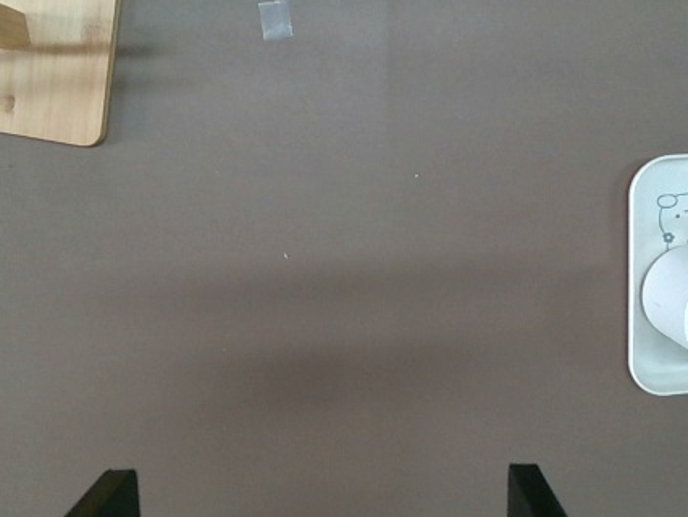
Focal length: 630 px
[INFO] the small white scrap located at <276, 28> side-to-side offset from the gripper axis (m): left 0.064
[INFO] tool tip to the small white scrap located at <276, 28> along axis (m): 0.364
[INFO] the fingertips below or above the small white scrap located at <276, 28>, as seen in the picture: below
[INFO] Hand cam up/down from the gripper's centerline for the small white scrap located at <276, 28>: up
